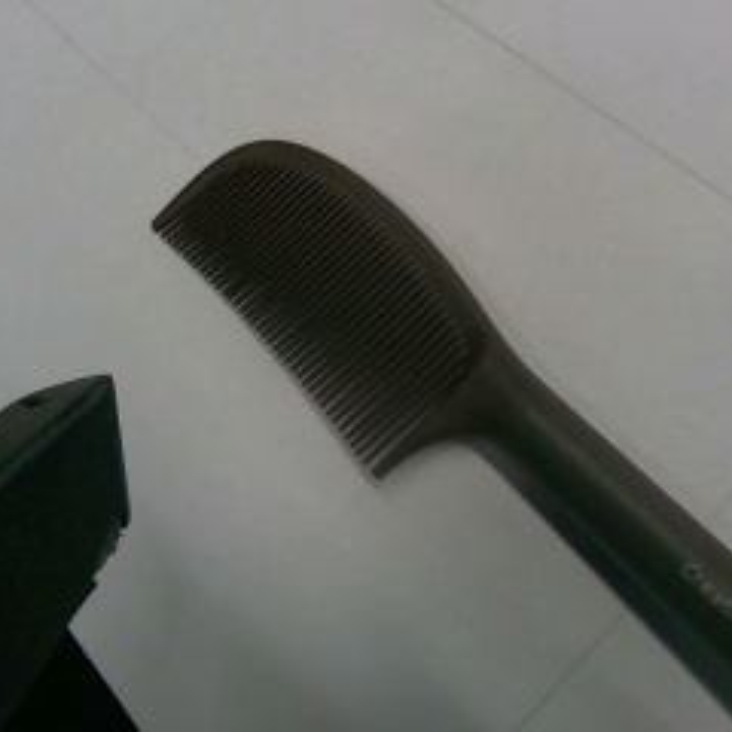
is the teeth at pixel (x=294, y=251) thinner than 21 millimeters across
Write 1 for yes and 0 for no.
0

